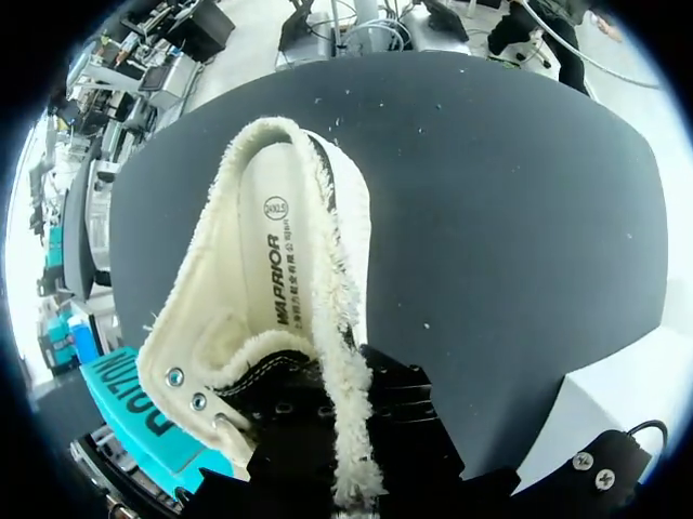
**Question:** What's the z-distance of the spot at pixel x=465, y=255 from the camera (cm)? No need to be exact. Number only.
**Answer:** 17

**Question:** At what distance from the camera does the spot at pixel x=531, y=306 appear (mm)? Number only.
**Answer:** 165

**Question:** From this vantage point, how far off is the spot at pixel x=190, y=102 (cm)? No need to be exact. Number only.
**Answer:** 21

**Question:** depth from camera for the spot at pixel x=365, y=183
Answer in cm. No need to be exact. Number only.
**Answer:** 18

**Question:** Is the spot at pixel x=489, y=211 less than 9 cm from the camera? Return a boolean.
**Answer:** false

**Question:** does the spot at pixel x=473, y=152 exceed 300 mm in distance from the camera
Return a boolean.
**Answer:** false

